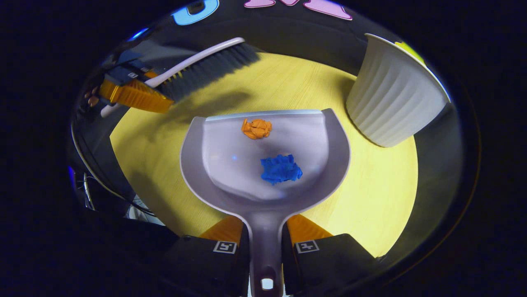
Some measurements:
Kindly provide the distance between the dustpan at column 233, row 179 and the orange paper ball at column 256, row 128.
3.2 inches
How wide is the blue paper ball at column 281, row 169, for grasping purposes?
1.7 inches
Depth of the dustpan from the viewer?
6.4 inches
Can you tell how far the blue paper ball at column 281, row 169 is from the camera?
6.0 inches
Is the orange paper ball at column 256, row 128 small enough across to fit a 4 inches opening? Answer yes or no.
yes
